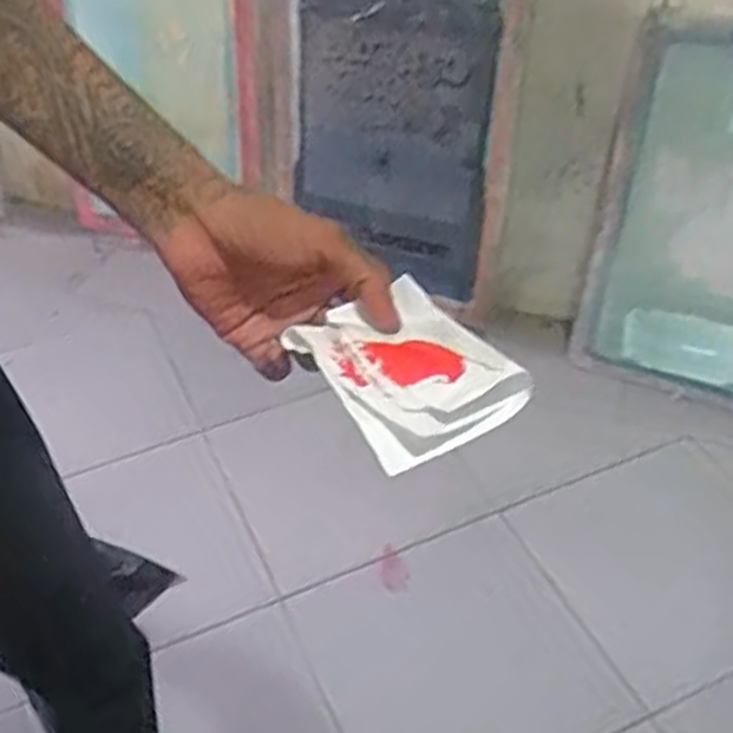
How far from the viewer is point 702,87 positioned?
1.388 m

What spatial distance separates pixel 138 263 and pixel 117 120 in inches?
62.64

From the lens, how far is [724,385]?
5.410 feet

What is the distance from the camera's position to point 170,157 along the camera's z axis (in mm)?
455

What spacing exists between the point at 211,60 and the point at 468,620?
1.116 meters

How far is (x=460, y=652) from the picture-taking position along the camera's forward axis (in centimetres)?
139.4

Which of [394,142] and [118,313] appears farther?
[118,313]

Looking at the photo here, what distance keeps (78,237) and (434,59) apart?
0.999 metres

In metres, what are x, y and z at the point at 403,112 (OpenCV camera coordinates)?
(0.063, -0.438, 1.549)

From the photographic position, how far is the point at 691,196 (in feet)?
4.907

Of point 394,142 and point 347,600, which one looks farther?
point 394,142

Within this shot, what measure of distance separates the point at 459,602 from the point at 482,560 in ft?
0.259

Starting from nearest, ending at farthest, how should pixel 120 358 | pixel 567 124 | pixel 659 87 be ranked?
pixel 659 87
pixel 567 124
pixel 120 358

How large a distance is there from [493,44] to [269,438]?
2.538 ft

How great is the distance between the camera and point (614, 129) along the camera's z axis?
4.957 ft

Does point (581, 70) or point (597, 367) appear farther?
point (597, 367)

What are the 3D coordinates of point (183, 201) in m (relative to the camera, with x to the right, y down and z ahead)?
(-0.094, -0.084, 0.456)

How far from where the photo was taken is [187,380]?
1770mm

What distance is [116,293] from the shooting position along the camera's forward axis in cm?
195.6

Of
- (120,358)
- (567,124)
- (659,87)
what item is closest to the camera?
(659,87)

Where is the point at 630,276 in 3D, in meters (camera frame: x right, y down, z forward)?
(0.464, -0.157, 1.584)

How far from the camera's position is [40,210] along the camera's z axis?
2117 mm

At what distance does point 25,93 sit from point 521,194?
131.7 centimetres
